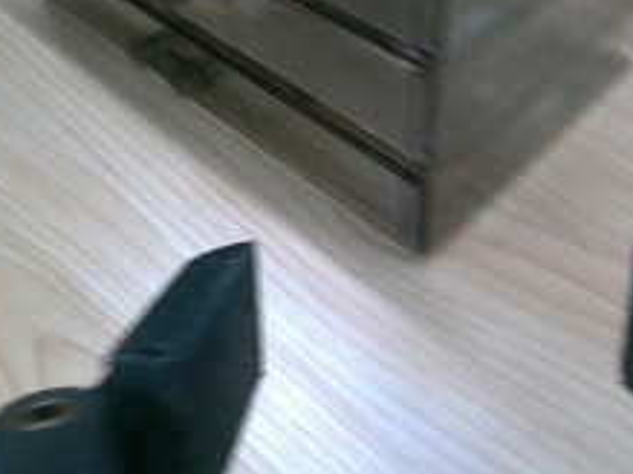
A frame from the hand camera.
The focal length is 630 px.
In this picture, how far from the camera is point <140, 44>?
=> 23.9 centimetres.
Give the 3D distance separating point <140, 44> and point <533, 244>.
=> 15.8 centimetres.
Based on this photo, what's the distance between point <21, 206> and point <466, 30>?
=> 16.4 centimetres.
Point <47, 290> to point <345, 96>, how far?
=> 11.0 centimetres.
